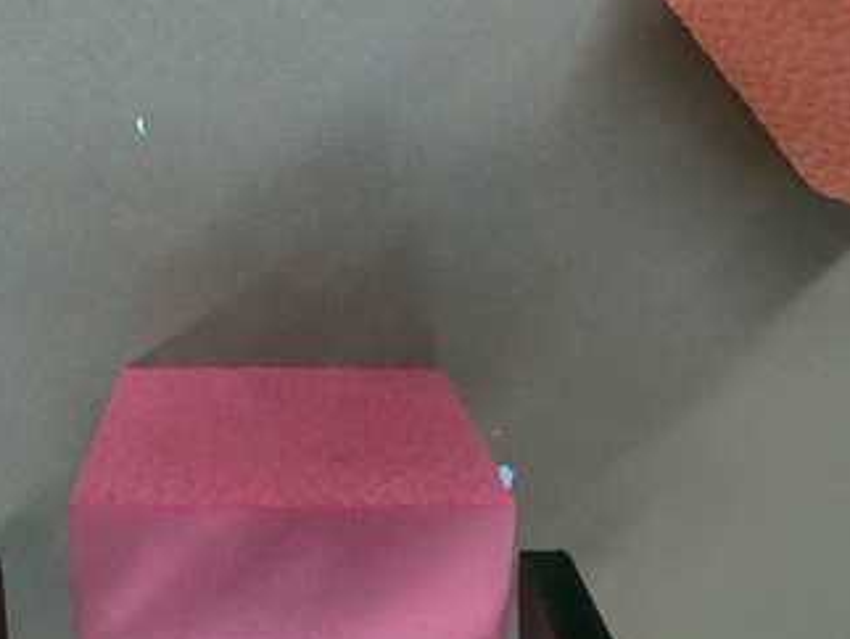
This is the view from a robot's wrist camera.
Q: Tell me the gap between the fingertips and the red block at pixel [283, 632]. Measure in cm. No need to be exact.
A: 3 centimetres
